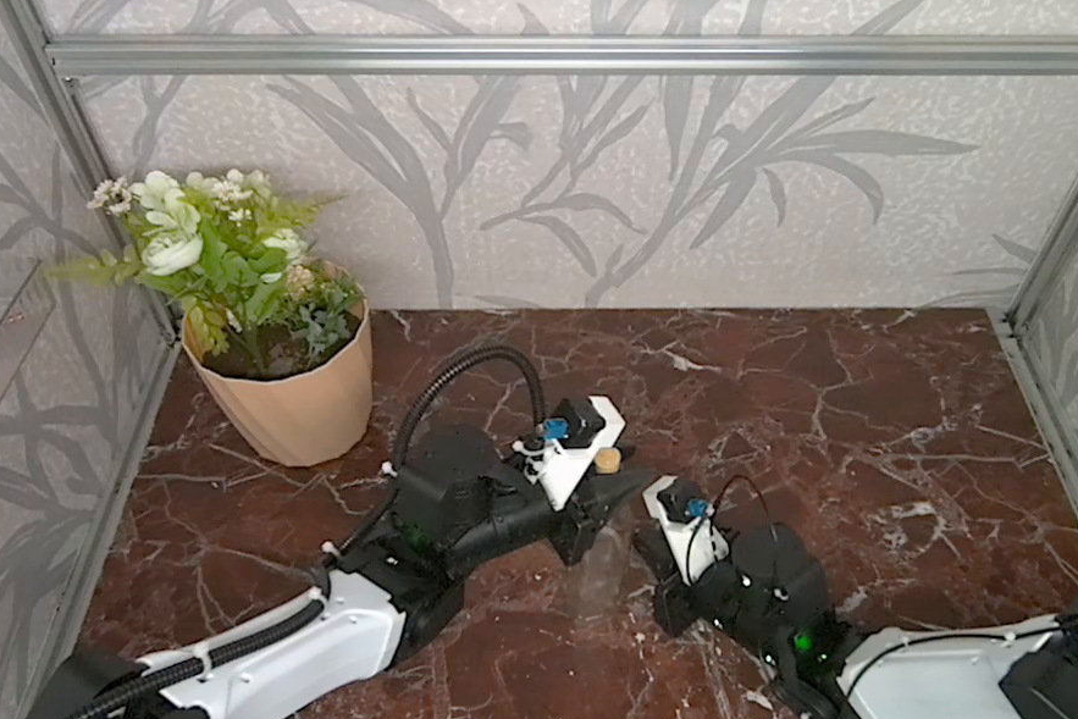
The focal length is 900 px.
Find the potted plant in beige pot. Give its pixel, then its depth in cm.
(276, 333), 98.5 cm
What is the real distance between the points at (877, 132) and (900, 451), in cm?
38.3
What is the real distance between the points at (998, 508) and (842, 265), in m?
0.376
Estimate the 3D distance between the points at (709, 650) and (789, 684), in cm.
23.0
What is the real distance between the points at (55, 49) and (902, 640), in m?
0.994
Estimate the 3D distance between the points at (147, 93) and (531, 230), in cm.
47.3
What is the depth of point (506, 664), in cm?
91.9
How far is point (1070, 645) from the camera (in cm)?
52.7
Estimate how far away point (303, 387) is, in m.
0.930
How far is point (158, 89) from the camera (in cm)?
101.2
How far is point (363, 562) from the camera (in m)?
0.651
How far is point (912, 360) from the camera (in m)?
1.191
